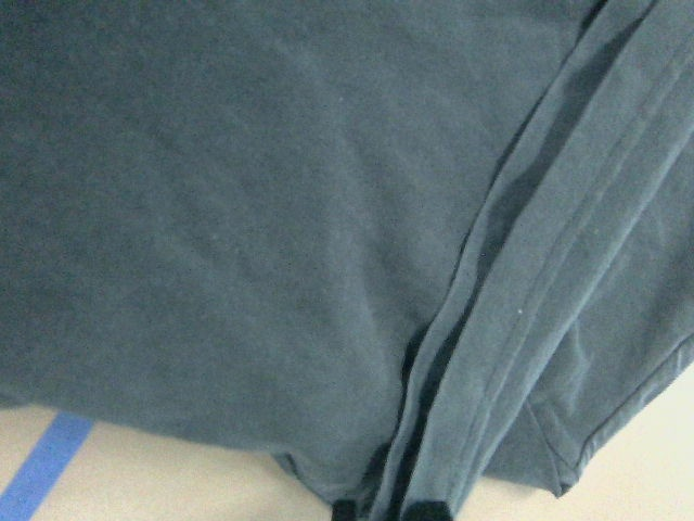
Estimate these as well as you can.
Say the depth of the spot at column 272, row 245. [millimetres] The spot at column 272, row 245 sits about 130 millimetres away.
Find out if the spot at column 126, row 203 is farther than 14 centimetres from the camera No
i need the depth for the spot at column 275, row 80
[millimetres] 126 millimetres or so.
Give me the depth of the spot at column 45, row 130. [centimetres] It's about 10.7 centimetres away.
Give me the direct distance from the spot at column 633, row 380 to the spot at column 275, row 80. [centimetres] Estimated: 18.1 centimetres.
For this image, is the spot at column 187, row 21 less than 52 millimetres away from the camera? No
